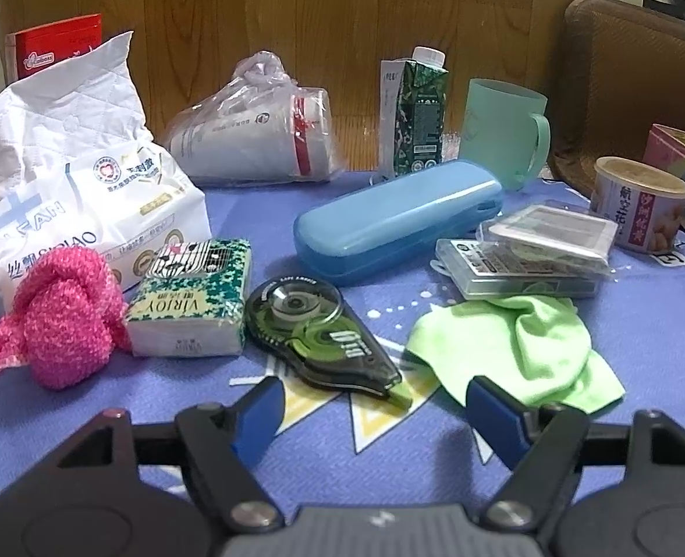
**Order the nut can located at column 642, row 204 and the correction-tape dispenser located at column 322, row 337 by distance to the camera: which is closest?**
That's the correction-tape dispenser.

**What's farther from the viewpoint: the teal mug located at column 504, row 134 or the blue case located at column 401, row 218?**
The teal mug sits farther back.

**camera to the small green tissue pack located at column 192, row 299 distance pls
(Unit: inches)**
7.6in.

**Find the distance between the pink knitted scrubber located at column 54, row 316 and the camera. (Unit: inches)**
The camera is 6.0in from the pink knitted scrubber located at column 54, row 316.

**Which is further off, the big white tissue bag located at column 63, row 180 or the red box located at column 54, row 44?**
My answer is the red box.

